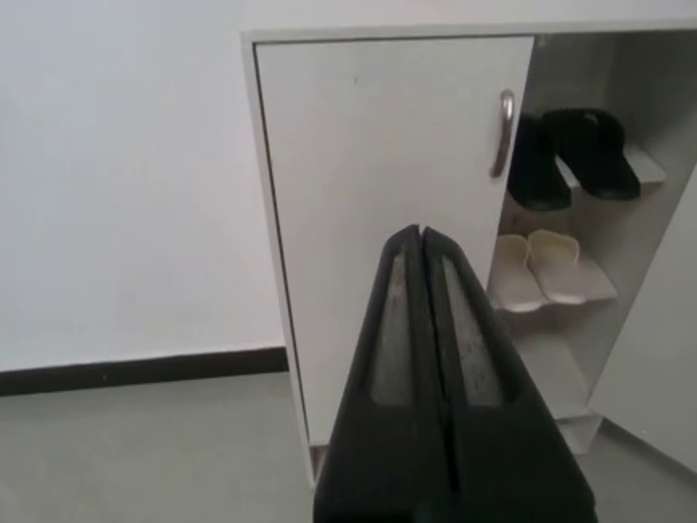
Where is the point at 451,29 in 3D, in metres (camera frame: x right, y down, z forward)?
(0.097, -0.217, 0.489)

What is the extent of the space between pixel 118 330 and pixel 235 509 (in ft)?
1.383

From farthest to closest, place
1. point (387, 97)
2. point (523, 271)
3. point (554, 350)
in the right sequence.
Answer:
point (554, 350) > point (523, 271) > point (387, 97)

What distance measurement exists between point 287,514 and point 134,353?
0.459 metres

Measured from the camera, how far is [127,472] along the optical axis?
1.029 m

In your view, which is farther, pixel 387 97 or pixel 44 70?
pixel 44 70

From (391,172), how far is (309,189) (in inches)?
3.65

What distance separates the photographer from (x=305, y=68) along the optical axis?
0.500 metres

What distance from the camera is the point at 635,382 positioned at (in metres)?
0.852

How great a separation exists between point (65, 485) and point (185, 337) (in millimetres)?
346

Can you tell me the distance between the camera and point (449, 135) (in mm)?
563

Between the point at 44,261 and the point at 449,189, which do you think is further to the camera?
the point at 44,261

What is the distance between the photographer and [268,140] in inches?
21.15

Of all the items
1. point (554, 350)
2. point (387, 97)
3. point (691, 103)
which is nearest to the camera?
point (387, 97)

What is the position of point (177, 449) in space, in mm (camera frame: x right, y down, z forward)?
(-338, 376, 1061)

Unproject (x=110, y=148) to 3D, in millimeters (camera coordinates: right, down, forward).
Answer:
(-368, -175, 838)

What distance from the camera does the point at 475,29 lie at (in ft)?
1.611

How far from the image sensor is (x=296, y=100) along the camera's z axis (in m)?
0.520

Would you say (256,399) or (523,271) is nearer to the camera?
(523,271)

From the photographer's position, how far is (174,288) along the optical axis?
1.027 m

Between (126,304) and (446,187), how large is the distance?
71.7cm

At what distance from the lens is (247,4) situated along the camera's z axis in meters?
0.538

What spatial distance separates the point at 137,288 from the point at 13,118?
0.356 meters
